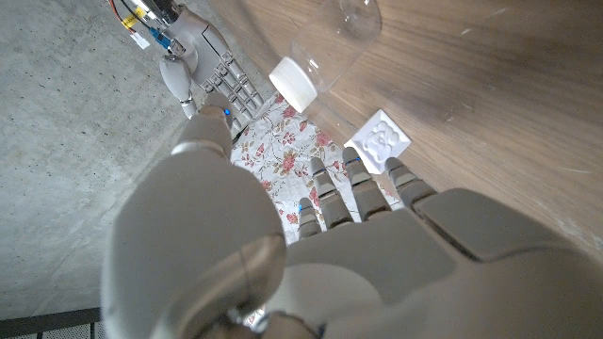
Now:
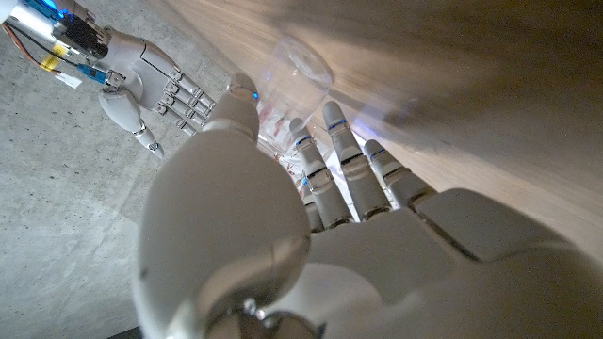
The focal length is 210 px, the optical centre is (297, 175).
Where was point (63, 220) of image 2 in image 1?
[82, 176]
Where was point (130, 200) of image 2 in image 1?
[146, 172]
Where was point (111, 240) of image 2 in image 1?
[120, 207]
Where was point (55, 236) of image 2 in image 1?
[71, 190]
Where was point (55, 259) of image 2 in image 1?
[65, 213]
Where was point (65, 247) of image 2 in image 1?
[77, 203]
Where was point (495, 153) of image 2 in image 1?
[540, 93]
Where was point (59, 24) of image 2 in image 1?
out of view
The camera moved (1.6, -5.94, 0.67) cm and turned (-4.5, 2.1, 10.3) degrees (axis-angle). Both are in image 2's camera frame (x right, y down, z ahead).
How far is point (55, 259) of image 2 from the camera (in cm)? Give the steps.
In image 1: (65, 213)
Lens distortion: small, but non-square pixels can throw off triangulation
Depth ≈ 80.6 cm
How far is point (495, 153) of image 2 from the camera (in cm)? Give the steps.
In image 1: (540, 93)
Lens distortion: small, but non-square pixels can throw off triangulation
Depth ≈ 10.3 cm
